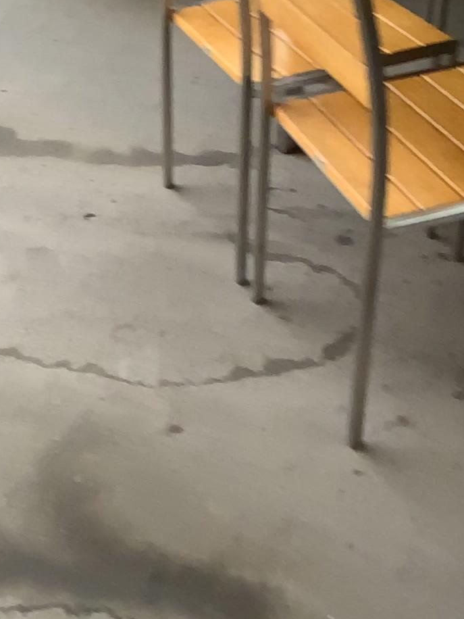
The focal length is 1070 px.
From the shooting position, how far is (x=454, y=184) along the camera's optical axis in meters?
1.72

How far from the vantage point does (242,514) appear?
1773mm

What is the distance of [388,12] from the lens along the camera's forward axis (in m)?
1.87

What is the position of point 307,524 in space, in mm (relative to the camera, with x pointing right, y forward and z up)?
(117, 1757, -337)

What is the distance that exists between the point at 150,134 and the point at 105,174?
0.23 m

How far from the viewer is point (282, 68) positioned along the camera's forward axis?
191 centimetres

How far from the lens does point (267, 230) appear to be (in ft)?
7.68

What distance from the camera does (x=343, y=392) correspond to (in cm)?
200

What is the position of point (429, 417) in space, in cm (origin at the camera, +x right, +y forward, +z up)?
(34, 195, -19)

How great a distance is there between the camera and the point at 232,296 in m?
2.23

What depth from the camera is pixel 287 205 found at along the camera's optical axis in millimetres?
2428

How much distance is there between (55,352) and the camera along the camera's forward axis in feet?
6.84

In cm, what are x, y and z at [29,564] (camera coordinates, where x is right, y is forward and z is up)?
(-31, 168, -39)
